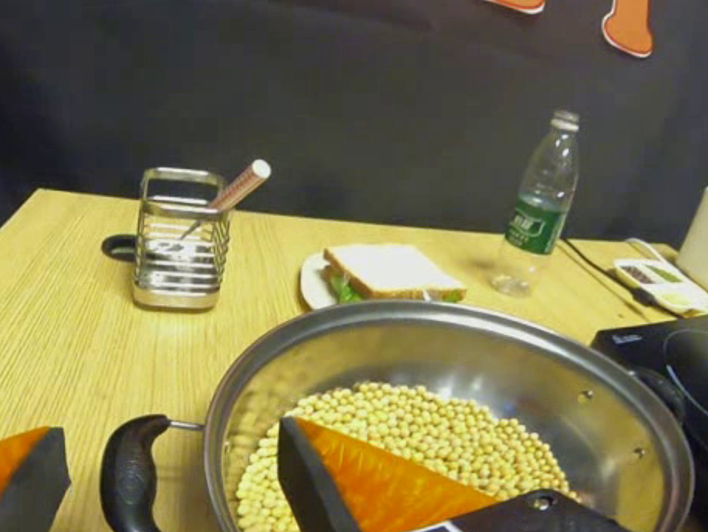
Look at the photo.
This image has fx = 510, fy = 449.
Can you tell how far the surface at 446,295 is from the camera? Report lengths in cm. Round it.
Around 44 centimetres.
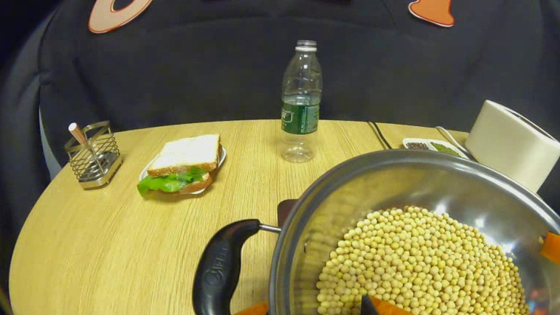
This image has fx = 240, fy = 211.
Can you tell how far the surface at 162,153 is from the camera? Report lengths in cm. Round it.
Around 33 centimetres.
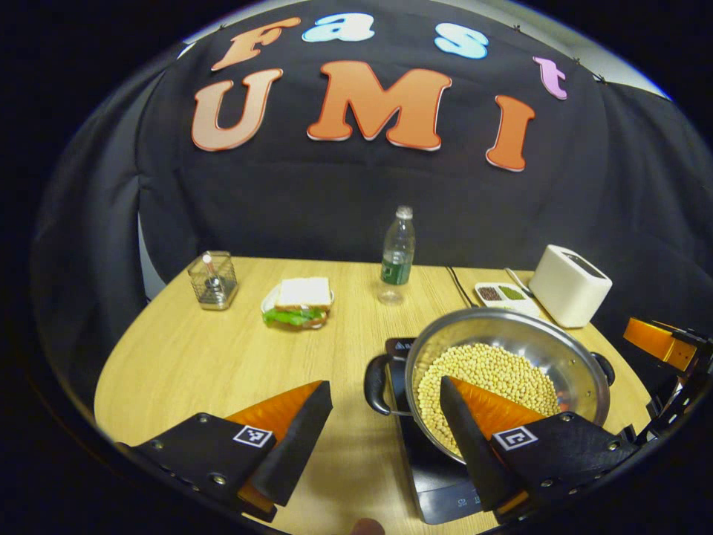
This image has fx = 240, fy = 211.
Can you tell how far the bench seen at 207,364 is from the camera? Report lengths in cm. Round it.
Around 29 centimetres.
